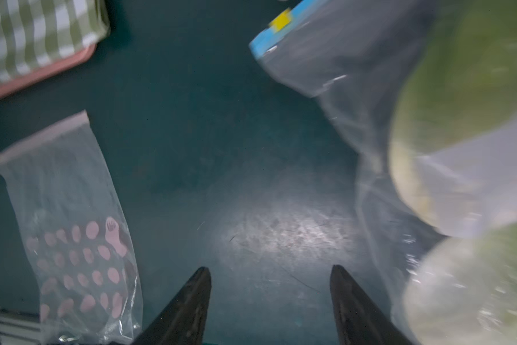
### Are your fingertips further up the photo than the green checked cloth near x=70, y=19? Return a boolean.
False.

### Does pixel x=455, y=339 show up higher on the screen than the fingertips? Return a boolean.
False.

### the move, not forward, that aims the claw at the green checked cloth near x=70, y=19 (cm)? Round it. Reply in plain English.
Shift 26 centimetres left and 14 centimetres up.

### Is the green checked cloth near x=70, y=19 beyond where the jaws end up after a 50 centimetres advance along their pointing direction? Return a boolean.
false

